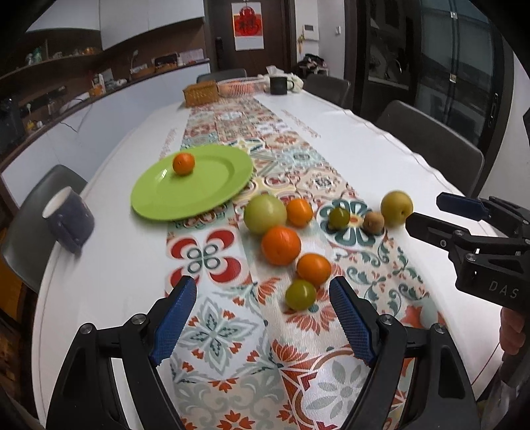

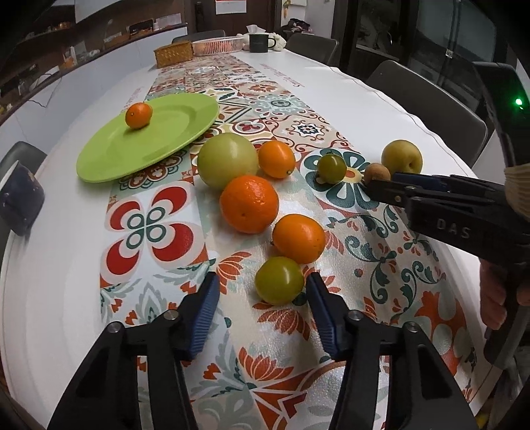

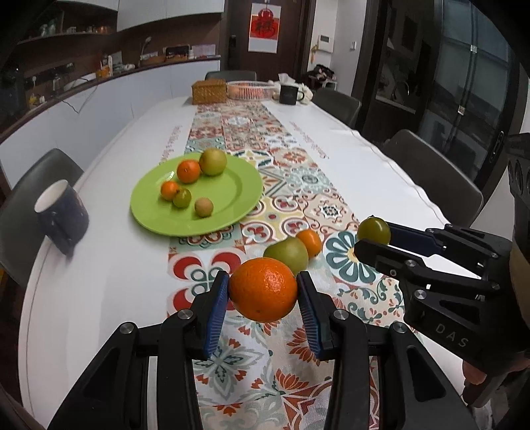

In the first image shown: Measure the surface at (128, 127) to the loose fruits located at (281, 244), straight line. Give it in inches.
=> 79.2
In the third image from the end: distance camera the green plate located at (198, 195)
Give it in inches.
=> 11.9
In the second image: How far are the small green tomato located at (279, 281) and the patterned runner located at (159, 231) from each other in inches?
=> 4.1
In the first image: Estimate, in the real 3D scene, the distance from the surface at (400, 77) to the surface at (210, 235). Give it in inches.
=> 129.4
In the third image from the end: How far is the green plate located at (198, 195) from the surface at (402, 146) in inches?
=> 20.3
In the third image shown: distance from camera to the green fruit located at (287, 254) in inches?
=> 8.0
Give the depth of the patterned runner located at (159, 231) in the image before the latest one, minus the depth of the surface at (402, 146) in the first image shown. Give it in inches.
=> -10.8
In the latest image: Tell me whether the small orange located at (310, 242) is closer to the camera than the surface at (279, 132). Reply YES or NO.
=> YES
